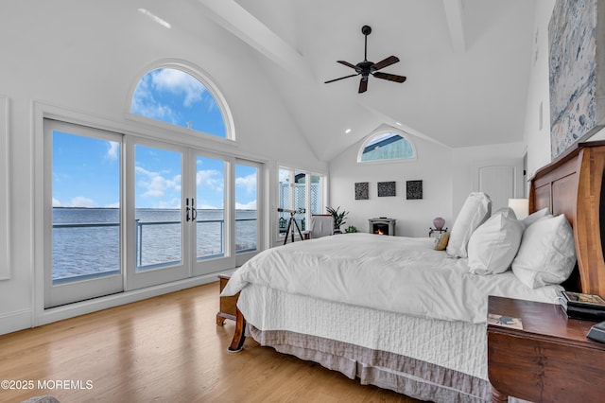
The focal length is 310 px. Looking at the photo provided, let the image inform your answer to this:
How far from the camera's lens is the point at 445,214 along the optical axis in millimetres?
6637

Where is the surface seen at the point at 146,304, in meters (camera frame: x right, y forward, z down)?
(-1.74, 3.46, 1.14)

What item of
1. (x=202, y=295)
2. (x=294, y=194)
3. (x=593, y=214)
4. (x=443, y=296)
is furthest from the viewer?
(x=294, y=194)

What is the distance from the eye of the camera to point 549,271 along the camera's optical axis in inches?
52.9

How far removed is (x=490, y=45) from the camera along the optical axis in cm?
411

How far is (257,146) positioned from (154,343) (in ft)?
12.0

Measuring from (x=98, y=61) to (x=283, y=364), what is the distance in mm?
3403

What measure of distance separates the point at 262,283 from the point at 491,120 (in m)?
4.86

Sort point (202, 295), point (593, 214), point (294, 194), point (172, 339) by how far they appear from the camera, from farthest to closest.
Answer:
point (294, 194)
point (202, 295)
point (172, 339)
point (593, 214)

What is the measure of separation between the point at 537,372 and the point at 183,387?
179 cm

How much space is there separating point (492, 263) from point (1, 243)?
362 centimetres

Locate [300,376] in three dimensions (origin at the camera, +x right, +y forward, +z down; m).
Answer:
(-0.02, 1.99, 1.12)

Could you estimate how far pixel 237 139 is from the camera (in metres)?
4.95

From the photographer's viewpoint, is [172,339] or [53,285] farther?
[53,285]

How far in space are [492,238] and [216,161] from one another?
393cm

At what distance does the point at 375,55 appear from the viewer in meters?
4.73

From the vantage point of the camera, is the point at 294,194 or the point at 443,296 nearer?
the point at 443,296

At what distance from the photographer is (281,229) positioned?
21.3 ft

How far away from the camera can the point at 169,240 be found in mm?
4066

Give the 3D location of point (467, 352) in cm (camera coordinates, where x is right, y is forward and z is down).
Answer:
(82, 155, 75)

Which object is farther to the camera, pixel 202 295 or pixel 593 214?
pixel 202 295

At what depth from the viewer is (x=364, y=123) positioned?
6688 mm

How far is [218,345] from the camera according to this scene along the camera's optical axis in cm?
240
